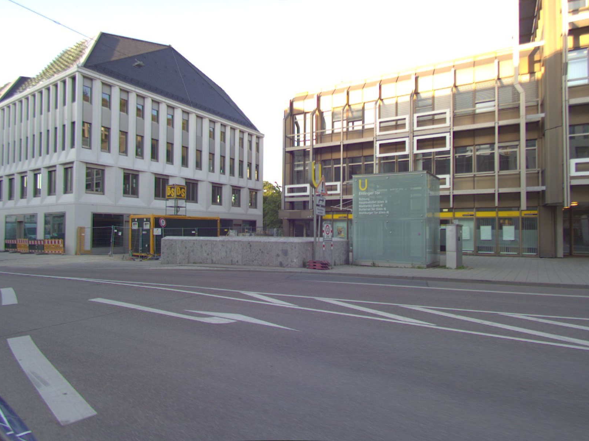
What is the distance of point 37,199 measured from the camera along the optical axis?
95.9 feet

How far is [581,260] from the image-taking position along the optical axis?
68.4 ft

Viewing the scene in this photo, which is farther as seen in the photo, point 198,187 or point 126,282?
point 198,187

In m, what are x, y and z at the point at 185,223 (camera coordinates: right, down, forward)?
(-7.65, 0.21, 25.60)

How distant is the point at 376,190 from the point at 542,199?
480 inches

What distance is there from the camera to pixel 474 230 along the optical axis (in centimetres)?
2407

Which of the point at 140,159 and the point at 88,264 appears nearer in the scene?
the point at 88,264

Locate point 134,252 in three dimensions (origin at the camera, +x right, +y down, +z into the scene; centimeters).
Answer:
(-1060, 206, 2409)

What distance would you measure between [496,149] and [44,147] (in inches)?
1284

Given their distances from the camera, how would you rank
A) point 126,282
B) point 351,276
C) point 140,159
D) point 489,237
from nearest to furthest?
1. point 126,282
2. point 351,276
3. point 489,237
4. point 140,159

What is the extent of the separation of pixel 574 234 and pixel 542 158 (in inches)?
258

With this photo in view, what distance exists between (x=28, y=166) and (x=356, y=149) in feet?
88.2

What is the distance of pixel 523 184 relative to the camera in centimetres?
2112

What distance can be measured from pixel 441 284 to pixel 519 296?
2.25 metres

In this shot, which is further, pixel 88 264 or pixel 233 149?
pixel 233 149

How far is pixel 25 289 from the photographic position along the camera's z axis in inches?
366

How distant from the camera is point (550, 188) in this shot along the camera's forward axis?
802 inches

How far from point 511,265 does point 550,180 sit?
5477 mm

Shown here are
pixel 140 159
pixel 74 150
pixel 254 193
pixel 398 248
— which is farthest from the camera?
pixel 254 193

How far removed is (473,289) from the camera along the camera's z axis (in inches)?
394

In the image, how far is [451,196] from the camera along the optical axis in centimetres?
2376

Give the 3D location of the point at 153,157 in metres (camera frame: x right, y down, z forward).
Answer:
(-13.65, -5.93, 35.15)

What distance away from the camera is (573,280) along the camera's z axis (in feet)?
38.5
